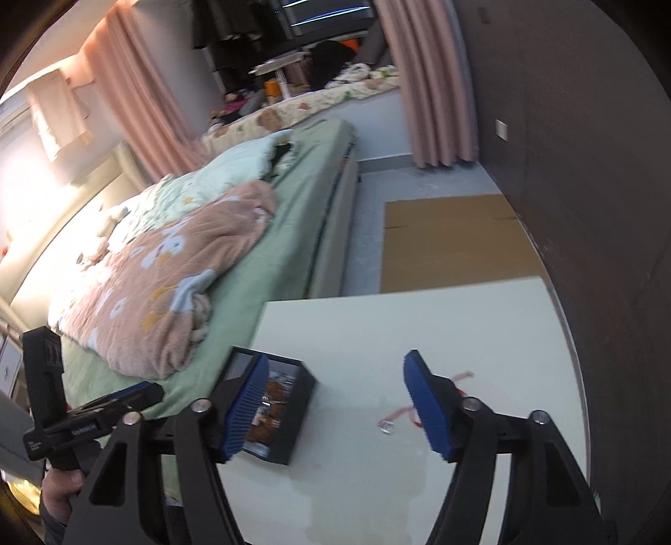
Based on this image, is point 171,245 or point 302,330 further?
point 171,245

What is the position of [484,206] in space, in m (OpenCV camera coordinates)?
(0.760, -0.410, 1.111)

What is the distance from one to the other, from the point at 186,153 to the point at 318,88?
3.667 feet

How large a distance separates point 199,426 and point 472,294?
1.146ft

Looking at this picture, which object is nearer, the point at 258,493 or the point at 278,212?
the point at 258,493

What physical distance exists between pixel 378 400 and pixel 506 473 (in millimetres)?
174

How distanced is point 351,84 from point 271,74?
24.22 inches

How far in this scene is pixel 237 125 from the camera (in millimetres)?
1512

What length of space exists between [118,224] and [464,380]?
1704 mm

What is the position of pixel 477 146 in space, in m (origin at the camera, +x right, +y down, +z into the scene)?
(0.937, -0.930, 1.327)

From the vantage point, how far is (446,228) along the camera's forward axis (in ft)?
3.578

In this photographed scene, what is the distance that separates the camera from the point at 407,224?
119.4 centimetres

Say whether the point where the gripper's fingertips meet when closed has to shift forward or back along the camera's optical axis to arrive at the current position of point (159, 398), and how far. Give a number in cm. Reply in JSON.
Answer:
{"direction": "forward", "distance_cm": 4.2}

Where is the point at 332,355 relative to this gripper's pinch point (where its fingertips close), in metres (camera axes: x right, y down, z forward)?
(-0.005, 0.052, 0.201)

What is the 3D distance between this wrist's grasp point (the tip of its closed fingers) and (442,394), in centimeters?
6.0

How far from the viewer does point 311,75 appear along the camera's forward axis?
135.5cm

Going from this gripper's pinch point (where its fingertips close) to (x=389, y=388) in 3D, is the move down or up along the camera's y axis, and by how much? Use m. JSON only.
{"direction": "down", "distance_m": 0.081}

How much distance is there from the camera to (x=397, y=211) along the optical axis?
128.5 centimetres

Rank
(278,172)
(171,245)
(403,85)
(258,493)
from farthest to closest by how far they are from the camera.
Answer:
(403,85), (278,172), (171,245), (258,493)

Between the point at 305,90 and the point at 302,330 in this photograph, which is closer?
the point at 302,330

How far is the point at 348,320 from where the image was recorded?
1.189ft

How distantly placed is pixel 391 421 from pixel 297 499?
5.53 inches

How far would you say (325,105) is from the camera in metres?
1.359

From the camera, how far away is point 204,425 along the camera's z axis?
6.7cm

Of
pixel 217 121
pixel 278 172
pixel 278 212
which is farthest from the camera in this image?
pixel 217 121

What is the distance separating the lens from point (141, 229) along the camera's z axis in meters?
0.926

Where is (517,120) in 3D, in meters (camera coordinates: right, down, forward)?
(0.770, -0.707, 0.711)
